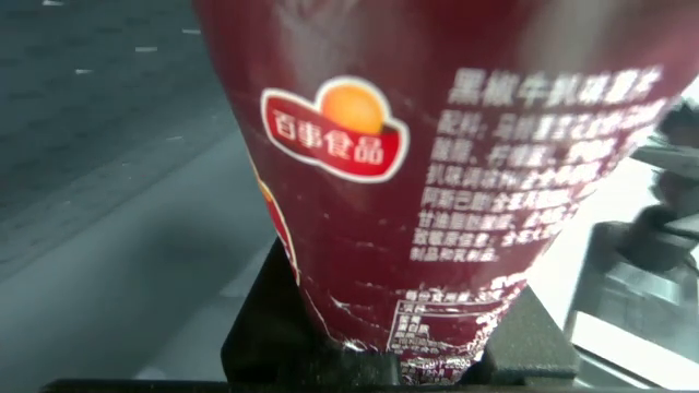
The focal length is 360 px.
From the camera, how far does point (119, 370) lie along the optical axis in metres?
0.260
